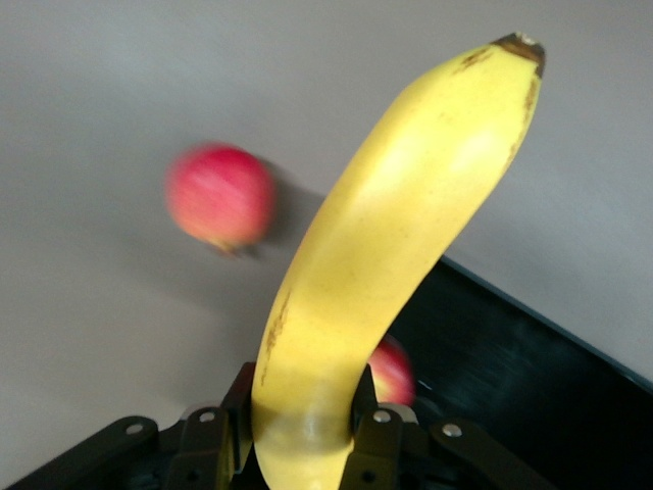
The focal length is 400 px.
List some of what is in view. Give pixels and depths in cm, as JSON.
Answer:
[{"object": "black tray", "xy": [510, 377], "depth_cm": 38.3}, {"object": "small red fruit", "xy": [221, 196], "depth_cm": 28.0}]

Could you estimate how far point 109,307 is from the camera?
0.378 metres

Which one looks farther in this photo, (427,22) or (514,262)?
(514,262)

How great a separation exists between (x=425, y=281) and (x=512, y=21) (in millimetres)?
224

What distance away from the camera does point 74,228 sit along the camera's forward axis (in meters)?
0.360

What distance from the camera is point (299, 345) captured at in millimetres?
116

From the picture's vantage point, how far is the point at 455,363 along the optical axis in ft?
1.249

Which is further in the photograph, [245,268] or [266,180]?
[245,268]

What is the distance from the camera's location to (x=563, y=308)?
36.6 cm

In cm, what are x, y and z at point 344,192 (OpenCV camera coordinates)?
(0.4, -1.5, 10.2)

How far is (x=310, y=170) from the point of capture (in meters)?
0.343

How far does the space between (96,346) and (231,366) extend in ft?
0.443

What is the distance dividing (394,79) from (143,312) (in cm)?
31.2

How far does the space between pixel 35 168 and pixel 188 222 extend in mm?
174

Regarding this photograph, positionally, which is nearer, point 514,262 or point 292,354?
point 292,354

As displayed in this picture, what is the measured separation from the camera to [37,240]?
1.193ft

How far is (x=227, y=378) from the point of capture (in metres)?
0.393

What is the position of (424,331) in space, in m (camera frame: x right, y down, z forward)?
(0.090, 0.078, 0.374)
